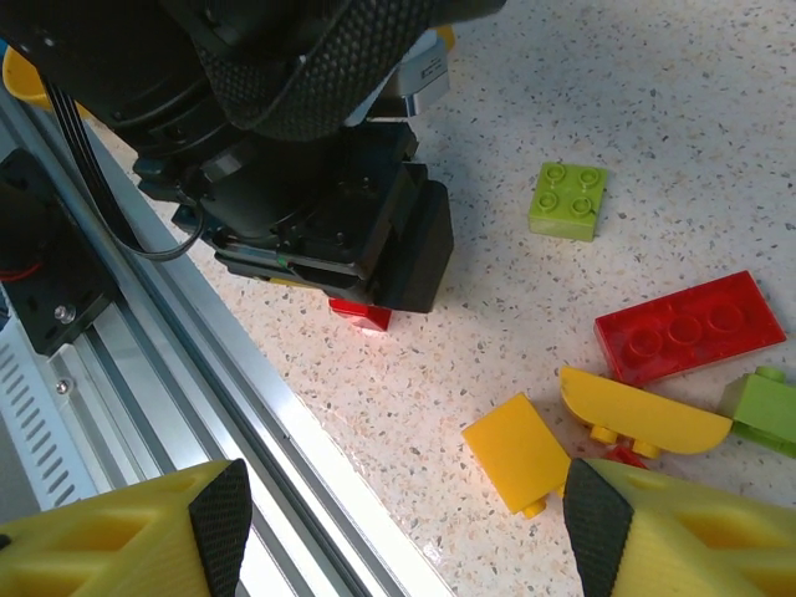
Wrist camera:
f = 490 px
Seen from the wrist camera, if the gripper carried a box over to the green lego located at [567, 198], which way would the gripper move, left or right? right
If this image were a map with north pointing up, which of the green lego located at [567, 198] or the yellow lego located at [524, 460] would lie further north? the green lego
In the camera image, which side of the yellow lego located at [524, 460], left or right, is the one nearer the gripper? left
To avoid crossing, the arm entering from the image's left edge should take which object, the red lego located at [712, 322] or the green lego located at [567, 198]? the green lego
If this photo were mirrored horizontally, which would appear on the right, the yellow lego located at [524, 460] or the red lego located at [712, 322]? the yellow lego
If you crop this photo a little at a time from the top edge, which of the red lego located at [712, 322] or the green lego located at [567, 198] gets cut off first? the green lego
